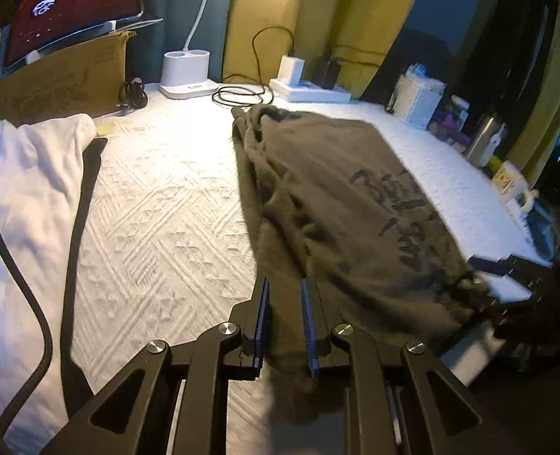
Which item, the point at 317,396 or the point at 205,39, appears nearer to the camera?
the point at 317,396

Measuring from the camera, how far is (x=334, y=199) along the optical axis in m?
0.189

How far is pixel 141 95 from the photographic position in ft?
0.946

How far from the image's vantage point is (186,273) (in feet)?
0.495

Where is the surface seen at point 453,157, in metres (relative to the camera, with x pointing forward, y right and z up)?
(0.432, 0.422, 0.170)

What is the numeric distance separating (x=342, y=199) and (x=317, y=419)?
169mm

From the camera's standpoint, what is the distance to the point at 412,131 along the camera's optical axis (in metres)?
0.457

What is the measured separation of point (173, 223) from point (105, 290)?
3.04 inches

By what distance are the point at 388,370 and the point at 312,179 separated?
6.46 inches

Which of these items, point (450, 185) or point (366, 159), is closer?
point (366, 159)

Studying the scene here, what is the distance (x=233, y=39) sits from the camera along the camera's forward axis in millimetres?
335

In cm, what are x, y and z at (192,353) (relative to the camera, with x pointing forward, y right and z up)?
(6.8, -3.1, -4.4)

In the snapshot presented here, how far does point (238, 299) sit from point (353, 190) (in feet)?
0.454

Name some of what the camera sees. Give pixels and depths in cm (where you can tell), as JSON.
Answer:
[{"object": "cardboard box", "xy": [59, 81]}, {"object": "dark olive-brown T-shirt", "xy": [340, 202], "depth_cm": 18.9}, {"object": "white textured bedspread", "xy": [162, 217], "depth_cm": 17.4}, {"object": "dark strip", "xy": [74, 265]}]

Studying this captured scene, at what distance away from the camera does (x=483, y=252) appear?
242mm

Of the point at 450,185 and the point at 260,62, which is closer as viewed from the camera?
the point at 450,185

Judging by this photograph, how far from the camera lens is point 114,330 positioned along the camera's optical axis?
0.110 m

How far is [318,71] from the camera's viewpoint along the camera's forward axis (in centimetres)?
40.8
